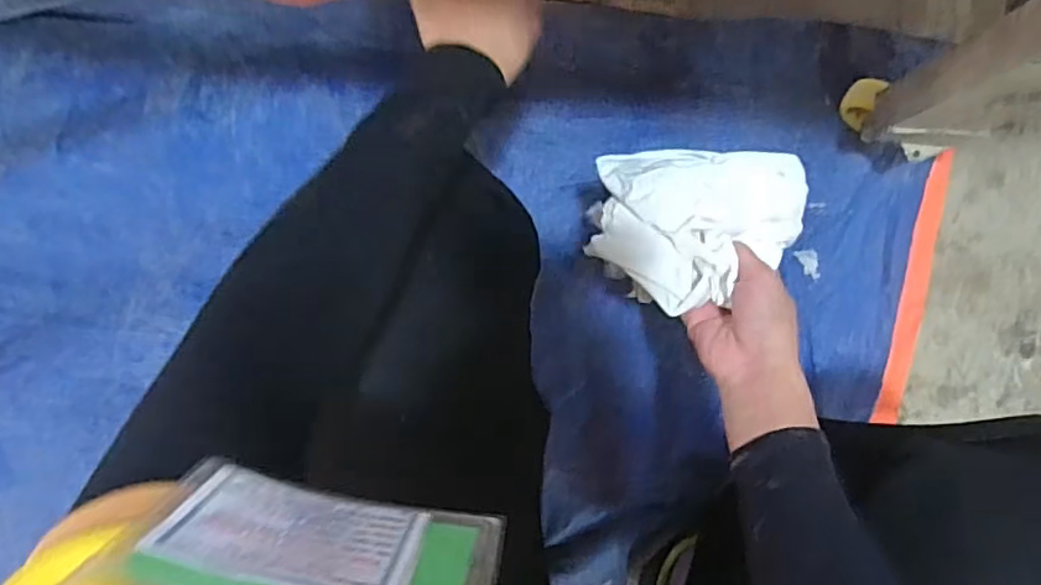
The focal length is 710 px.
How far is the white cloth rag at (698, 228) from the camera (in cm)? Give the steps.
Edge pixels: (590, 236), (799, 236)
Real size: about 15.2 cm
Size in pixels = 799 - 590 = 209 px
Depth = focal length * real size / size in pixels = 710 * 15.2 / 209 = 51.6 cm
